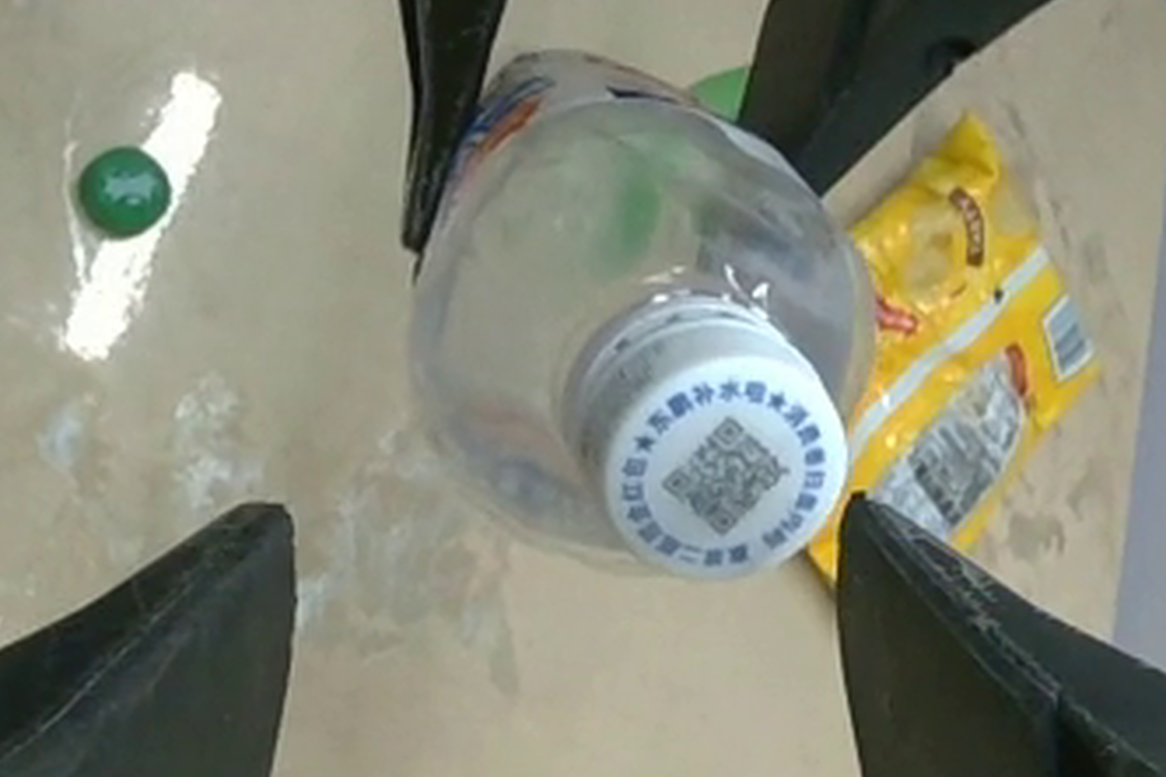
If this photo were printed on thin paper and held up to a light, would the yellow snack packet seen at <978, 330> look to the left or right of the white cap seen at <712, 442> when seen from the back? Left.
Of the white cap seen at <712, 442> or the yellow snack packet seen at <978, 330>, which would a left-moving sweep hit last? The white cap.
